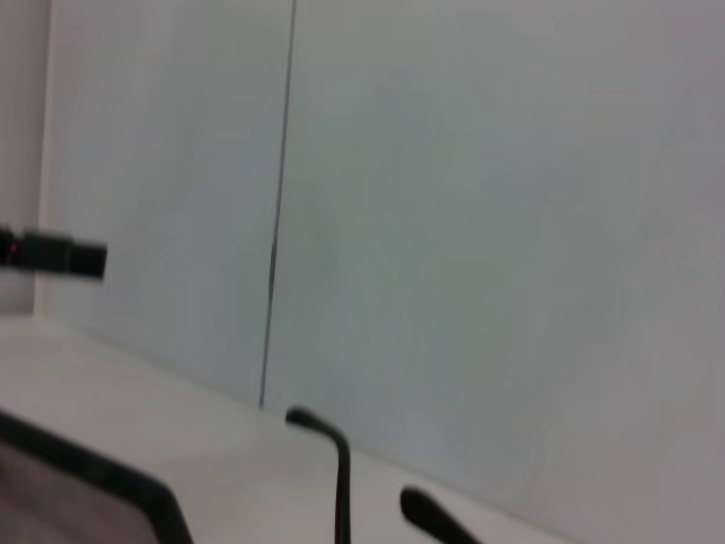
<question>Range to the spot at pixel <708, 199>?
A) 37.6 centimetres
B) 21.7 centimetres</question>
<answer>A) 37.6 centimetres</answer>
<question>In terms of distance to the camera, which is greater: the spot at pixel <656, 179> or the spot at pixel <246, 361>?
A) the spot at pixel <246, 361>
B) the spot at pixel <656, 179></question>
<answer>A) the spot at pixel <246, 361></answer>
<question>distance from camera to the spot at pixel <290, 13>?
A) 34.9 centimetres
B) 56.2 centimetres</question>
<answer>B) 56.2 centimetres</answer>
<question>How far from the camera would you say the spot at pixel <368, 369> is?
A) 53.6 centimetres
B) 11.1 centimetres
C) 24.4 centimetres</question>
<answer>A) 53.6 centimetres</answer>
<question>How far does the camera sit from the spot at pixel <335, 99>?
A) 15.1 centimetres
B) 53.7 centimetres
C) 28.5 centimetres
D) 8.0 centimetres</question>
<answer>B) 53.7 centimetres</answer>
